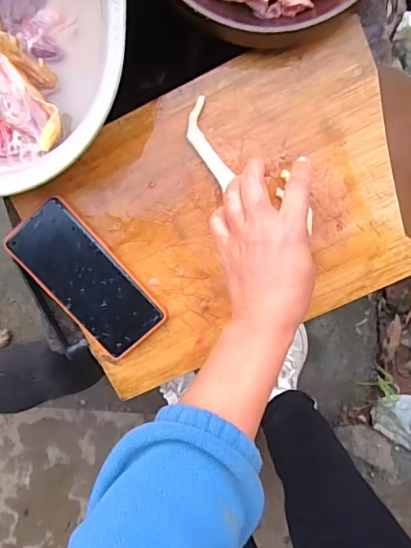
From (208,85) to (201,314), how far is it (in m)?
0.216

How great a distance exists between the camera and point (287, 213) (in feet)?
1.253

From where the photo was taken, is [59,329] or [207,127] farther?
[59,329]

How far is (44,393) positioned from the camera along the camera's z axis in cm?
86.5

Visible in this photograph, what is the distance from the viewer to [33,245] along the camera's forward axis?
1.548 ft

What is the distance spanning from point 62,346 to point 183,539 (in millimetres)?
301

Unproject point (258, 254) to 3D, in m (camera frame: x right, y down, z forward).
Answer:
(0.041, -0.014, 0.379)

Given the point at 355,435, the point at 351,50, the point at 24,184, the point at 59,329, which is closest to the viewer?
the point at 24,184

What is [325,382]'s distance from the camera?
111.3 cm

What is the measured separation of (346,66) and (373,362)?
801mm

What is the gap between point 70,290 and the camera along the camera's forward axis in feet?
1.586

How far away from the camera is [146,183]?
47.5 cm

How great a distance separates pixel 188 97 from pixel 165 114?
0.087ft

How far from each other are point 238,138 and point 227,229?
11.1 cm

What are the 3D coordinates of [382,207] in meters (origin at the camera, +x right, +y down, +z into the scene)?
(0.170, -0.063, 0.471)

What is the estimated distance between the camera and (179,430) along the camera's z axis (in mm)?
301

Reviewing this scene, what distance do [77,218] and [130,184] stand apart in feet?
0.197

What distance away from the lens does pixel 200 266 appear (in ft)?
1.603

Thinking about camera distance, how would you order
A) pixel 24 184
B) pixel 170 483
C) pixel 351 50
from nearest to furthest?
1. pixel 170 483
2. pixel 24 184
3. pixel 351 50

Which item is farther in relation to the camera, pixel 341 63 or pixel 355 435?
pixel 355 435

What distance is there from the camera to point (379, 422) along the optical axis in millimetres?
1110

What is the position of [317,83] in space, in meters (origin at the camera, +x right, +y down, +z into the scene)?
(0.102, -0.171, 0.453)

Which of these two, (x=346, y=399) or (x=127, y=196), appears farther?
(x=346, y=399)
